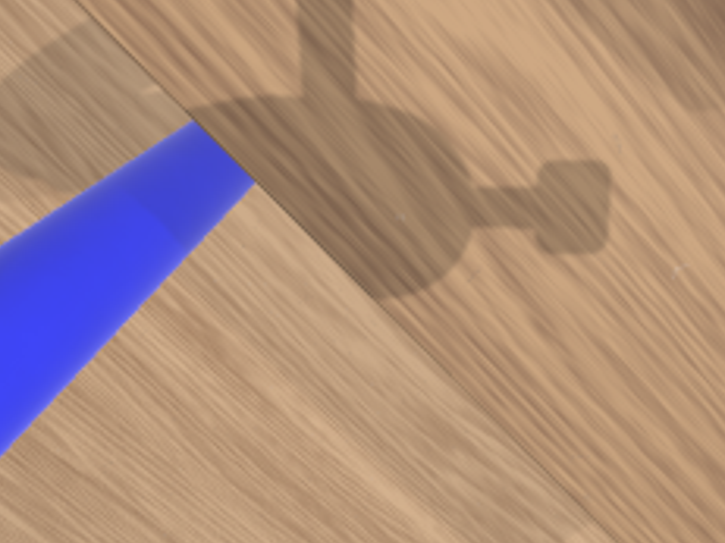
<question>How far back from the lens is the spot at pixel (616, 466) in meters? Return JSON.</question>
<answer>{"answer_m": 0.308}</answer>
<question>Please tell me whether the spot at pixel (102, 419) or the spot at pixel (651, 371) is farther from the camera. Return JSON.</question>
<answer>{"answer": "spot at pixel (102, 419)"}</answer>
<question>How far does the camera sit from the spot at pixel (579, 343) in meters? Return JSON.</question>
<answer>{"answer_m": 0.292}</answer>
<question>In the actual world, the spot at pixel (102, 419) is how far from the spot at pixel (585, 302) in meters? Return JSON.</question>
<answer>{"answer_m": 1.118}</answer>
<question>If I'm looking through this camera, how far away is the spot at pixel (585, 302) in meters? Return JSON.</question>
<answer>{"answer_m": 0.286}</answer>
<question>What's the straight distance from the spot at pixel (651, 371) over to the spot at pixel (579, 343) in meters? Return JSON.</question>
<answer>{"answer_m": 0.028}</answer>
